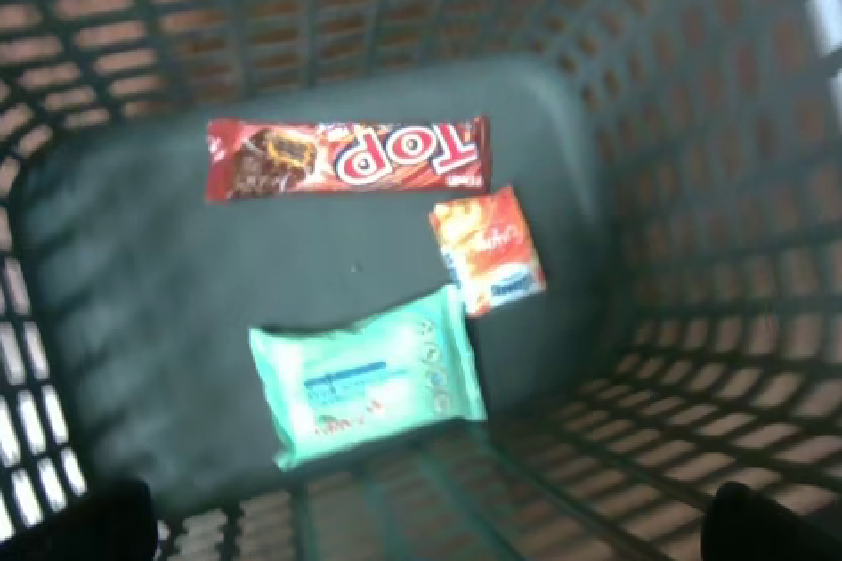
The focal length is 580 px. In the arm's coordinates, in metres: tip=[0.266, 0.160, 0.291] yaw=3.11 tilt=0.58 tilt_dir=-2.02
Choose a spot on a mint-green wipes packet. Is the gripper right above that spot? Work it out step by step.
Mint-green wipes packet: at (369, 380)
Going straight down, the gripper lands at: (311, 396)
Offset right in the image ≈ 0.034 m
Offset up in the image ≈ 0.009 m
Image right, in the arm's axes = (cos(yaw), sin(yaw)) = (cos(3.11), sin(3.11)) = (-1.000, 0.032)
Image up, in the arm's axes = (-sin(yaw), cos(yaw)) = (-0.032, -1.000)
Move = offset right * image right + offset up * image up = 0.034 * (-1.000, 0.032) + 0.009 * (-0.032, -1.000) = (-0.034, -0.008) m
Target = tip + move = (0.266, 0.160) + (-0.034, -0.008) = (0.232, 0.152) m
Distance to move = sqrt((-0.034)^2 + (-0.008)^2) = 0.035 m
Lined up (within 0.02 m)? 0.035 >= 0.02, so no
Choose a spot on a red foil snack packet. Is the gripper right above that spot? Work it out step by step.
Red foil snack packet: at (273, 157)
Going straight down, the gripper lands at: (311, 396)
Offset right in the image ≈ -0.025 m
Offset up in the image ≈ 0.141 m
Image right, in the arm's axes = (cos(yaw), sin(yaw)) = (cos(3.11), sin(3.11)) = (-1.000, 0.032)
Image up, in the arm's axes = (-sin(yaw), cos(yaw)) = (-0.032, -1.000)
Move = offset right * image right + offset up * image up = -0.025 * (-1.000, 0.032) + 0.141 * (-0.032, -1.000) = (0.020, -0.142) m
Target = tip + move = (0.266, 0.160) + (0.020, -0.142) = (0.286, 0.018) m
Distance to move = sqrt(0.020^2 + (-0.142)^2) = 0.143 m
Lined up (within 0.02 m)? 0.143 >= 0.02, so no
